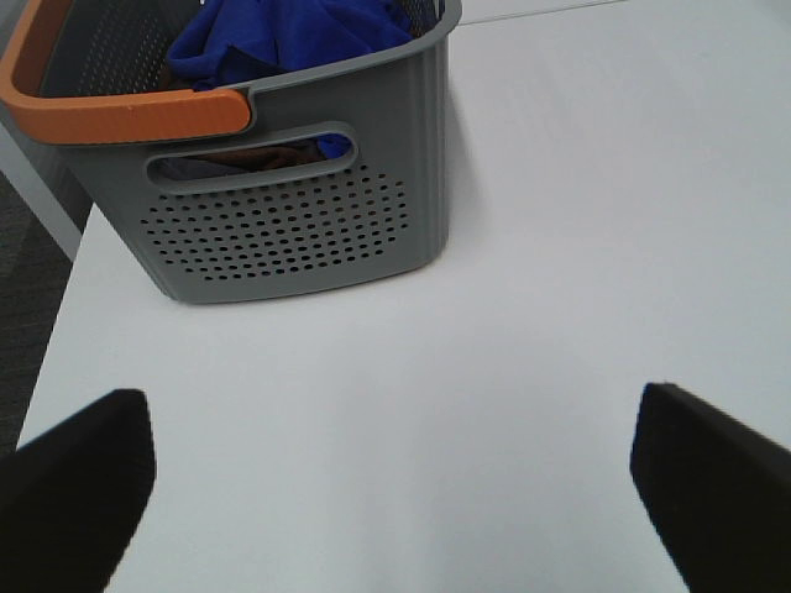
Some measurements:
Operator: When the orange handle at pixel (116, 114) is dragged toward the photo's centre, which side of it leads, left or right?
Robot: Right.
Operator: Would you disagree or agree that, from the camera's view, the orange handle at pixel (116, 114) is not on the gripper's left?
Robot: Disagree.
